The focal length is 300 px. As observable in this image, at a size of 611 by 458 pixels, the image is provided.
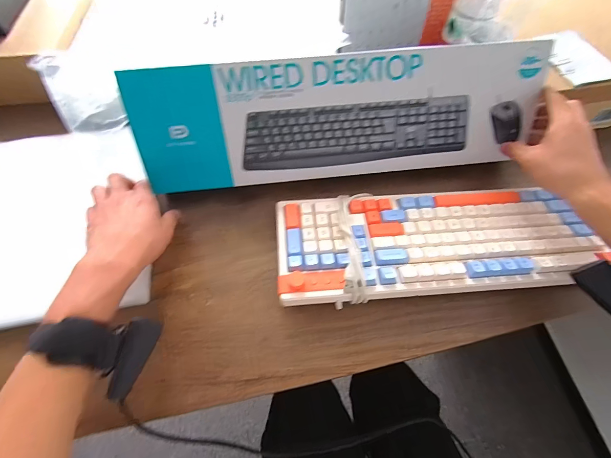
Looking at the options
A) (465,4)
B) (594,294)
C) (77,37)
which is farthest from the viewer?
(77,37)

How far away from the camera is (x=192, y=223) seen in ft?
1.359

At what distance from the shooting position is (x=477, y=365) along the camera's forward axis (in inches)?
41.21

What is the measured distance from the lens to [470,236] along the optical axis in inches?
14.71

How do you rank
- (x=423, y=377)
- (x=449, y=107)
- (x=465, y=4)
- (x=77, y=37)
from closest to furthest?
(x=449, y=107), (x=465, y=4), (x=77, y=37), (x=423, y=377)

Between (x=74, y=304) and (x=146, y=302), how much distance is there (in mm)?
115

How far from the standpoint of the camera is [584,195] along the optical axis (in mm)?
321

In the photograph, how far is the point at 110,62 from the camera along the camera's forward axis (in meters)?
0.508

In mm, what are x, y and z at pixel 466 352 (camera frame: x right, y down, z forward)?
(571, 437, 1069)

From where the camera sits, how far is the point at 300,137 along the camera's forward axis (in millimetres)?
396

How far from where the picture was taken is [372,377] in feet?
1.942

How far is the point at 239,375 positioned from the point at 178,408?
0.220 feet

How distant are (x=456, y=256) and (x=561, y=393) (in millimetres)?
1040

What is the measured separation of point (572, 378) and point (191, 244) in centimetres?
127.4

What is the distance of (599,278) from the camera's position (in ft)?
1.026

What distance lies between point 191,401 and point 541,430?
114.0 cm

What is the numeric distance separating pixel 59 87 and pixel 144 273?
334 mm

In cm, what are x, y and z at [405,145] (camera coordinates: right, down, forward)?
(13.8, -11.6, 41.8)

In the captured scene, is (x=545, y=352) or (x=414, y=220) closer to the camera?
(x=414, y=220)

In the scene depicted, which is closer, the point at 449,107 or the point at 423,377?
the point at 449,107

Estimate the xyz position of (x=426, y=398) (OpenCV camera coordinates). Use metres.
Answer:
(0.224, 0.316, 0.562)

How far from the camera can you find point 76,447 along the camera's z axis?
86.5 centimetres

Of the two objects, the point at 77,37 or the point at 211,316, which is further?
the point at 77,37
